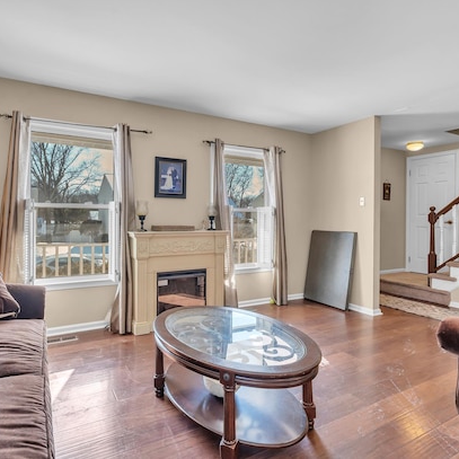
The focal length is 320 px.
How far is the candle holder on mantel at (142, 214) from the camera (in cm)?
349.2
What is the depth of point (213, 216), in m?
3.996
